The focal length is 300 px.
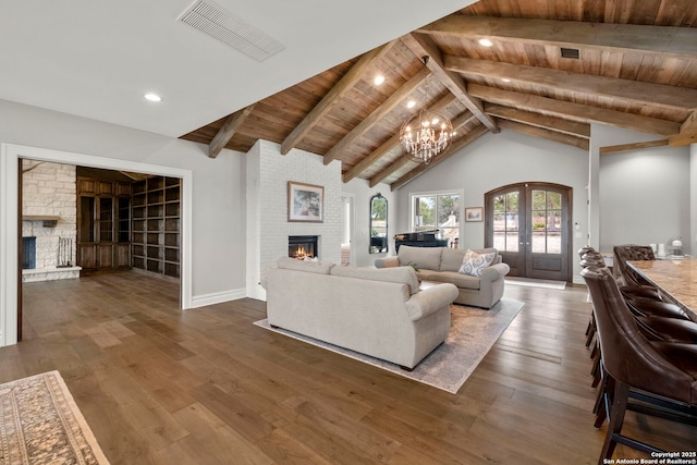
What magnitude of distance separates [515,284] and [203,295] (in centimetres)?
624

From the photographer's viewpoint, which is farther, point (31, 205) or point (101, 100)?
point (31, 205)

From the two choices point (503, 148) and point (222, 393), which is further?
point (503, 148)

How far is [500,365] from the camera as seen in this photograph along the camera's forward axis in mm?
2758

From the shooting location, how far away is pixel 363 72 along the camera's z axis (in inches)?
161

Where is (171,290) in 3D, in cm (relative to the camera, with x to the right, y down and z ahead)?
(-355, 116, 604)

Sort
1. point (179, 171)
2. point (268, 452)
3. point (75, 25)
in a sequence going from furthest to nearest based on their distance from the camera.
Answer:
1. point (179, 171)
2. point (75, 25)
3. point (268, 452)

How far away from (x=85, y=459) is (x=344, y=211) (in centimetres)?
731

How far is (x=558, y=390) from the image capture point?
2.33m

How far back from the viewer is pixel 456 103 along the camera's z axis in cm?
628

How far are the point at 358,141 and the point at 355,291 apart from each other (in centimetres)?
449

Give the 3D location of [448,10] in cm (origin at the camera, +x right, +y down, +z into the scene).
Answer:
(64, -143, 194)

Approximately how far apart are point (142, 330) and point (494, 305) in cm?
495

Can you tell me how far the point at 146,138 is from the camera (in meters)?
4.30

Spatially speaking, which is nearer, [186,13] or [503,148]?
[186,13]

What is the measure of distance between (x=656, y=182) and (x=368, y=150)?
535 centimetres

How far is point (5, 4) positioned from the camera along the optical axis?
184 cm

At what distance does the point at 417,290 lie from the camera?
281cm

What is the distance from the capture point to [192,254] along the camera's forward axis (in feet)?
15.8

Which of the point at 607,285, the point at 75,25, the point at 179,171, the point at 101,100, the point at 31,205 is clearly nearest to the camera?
the point at 607,285

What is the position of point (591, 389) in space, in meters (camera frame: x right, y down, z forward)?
(1.88, 1.21, 2.32)

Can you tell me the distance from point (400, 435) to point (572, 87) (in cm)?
434

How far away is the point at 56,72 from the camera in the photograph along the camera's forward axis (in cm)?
263
